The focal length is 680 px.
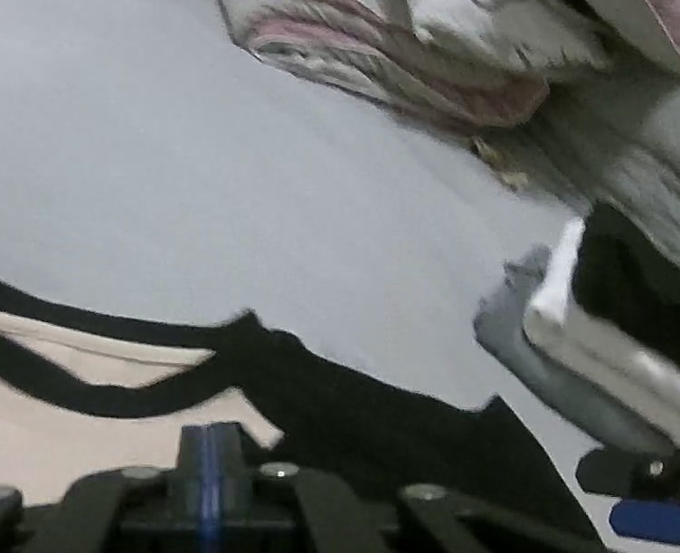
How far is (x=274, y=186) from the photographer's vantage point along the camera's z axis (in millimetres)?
512

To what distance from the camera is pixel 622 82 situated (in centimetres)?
91.2

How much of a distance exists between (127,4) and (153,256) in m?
0.563

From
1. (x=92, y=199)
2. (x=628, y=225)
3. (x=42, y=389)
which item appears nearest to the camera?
(x=42, y=389)

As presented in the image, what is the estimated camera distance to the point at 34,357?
0.242 meters

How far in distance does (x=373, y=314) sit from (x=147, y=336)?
6.59 inches

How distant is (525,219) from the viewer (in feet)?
2.485

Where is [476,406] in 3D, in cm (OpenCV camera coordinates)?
(8.4, 7.7, 40.0)

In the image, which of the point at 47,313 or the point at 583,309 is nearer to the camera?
the point at 47,313

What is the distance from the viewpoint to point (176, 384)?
0.910 feet

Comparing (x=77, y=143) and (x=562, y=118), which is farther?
(x=562, y=118)

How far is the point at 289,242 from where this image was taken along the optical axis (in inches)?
17.77

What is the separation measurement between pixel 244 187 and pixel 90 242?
16.8 cm

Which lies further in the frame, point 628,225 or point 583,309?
point 628,225

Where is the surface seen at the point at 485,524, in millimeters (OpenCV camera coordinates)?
(22, 35, 91)

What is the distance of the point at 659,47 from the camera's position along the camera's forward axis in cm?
81.1

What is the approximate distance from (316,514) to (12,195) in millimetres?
307

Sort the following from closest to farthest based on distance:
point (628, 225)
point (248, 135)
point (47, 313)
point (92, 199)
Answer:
1. point (47, 313)
2. point (92, 199)
3. point (628, 225)
4. point (248, 135)

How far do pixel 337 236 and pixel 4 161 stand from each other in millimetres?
240

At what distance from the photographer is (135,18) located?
74.2 cm

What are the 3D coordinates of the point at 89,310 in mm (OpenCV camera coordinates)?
(-113, 16, 293)

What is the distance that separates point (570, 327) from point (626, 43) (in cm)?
66.7

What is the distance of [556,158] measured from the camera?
98.3 centimetres
